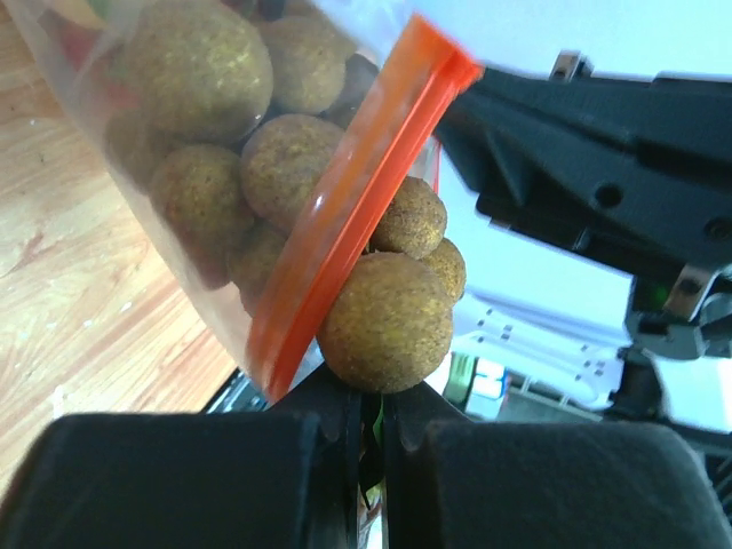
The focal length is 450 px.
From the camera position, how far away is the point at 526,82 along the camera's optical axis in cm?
13.7

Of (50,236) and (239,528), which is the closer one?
(239,528)

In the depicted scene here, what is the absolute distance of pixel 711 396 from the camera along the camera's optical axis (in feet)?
1.206

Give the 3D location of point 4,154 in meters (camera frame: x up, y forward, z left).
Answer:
(0.057, 0.202, 0.169)

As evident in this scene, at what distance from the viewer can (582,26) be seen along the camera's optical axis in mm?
553

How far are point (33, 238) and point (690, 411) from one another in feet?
1.680

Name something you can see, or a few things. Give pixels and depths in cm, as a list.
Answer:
- fake food (383, 321): 8.3 cm

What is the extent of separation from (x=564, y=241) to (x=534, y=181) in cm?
2.7

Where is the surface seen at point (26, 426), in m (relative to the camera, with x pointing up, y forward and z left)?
(-0.082, 0.245, 0.192)

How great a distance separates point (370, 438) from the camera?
0.094 metres

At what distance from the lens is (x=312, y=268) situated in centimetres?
8.6

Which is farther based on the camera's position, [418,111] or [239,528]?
[418,111]

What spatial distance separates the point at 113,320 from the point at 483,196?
23.6cm

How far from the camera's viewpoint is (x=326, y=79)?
0.112m

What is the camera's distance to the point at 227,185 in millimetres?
104

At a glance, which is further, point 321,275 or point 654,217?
point 654,217

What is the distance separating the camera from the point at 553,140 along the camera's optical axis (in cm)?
14.0

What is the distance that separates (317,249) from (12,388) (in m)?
0.240
